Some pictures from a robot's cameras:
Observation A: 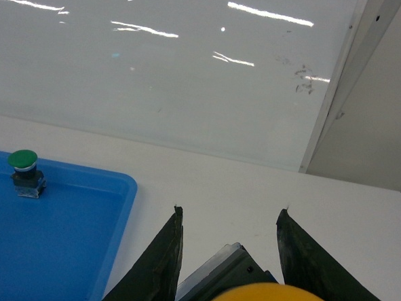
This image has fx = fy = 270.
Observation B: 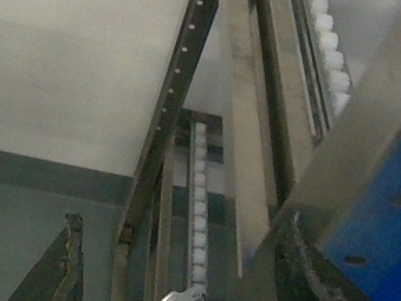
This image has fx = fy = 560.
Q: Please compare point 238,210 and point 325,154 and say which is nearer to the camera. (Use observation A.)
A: Point 238,210
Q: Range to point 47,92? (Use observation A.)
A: Around 0.615 m
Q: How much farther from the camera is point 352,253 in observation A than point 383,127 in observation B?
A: 0.206 m
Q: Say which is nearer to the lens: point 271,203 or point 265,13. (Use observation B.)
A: Point 271,203
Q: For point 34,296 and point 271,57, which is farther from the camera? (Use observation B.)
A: Point 271,57
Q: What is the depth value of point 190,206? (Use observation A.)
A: Around 0.503 m
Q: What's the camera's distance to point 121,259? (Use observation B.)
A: Around 1.290 m
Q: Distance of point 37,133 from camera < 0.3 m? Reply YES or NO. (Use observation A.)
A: NO
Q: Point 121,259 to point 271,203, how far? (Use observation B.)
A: Around 0.826 m
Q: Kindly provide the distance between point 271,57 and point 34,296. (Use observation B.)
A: Around 0.591 m
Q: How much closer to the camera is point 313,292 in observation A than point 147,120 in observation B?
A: 1.235 m
